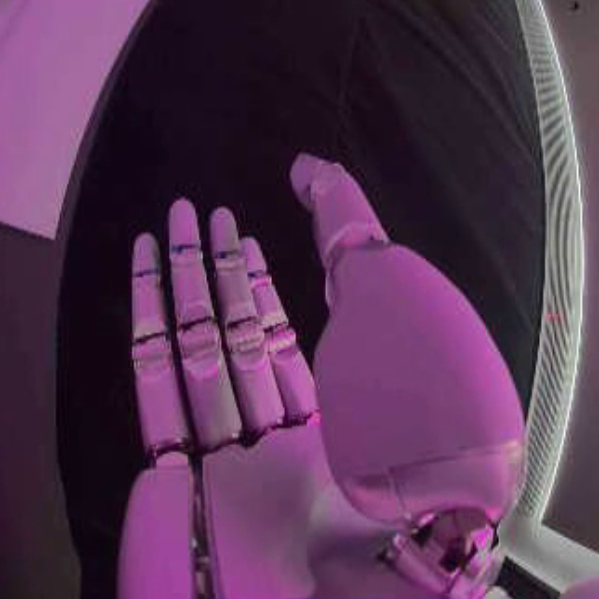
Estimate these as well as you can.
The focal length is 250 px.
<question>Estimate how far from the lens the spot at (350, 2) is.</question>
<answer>535 millimeters</answer>
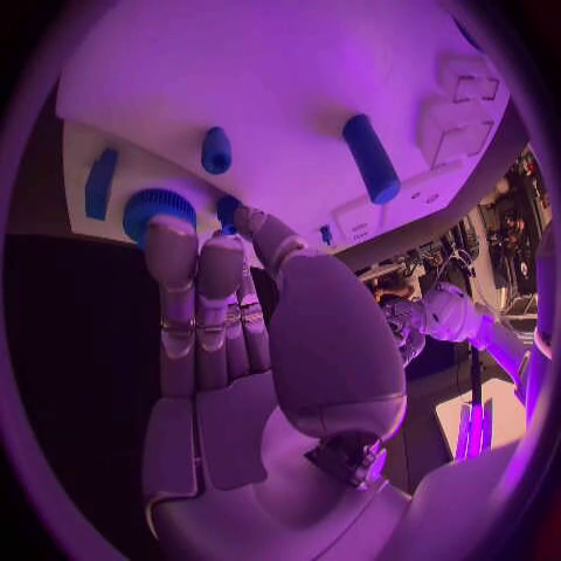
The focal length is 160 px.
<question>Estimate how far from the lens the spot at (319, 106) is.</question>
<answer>53 millimeters</answer>
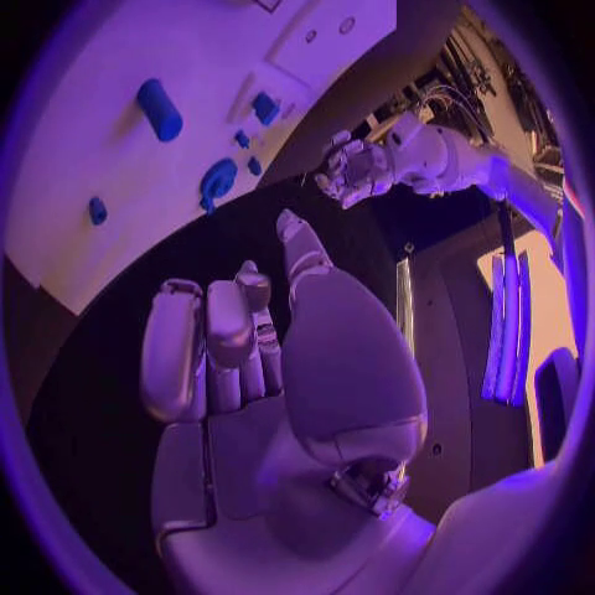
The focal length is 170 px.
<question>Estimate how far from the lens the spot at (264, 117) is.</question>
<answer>124 millimeters</answer>
